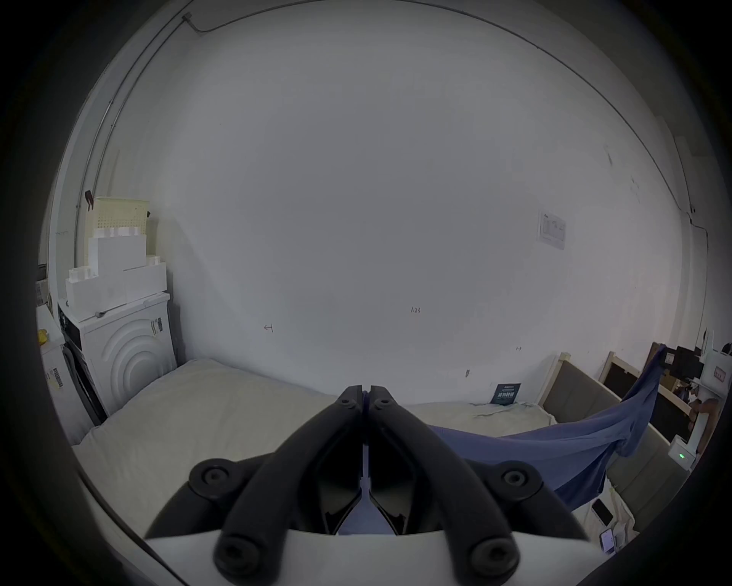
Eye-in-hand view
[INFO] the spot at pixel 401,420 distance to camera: 7.5cm
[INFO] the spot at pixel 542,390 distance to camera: 92.1cm
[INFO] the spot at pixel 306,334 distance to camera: 92.9cm
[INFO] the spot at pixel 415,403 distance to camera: 96.9cm
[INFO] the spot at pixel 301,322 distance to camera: 91.9cm
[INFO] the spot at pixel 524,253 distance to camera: 82.4cm
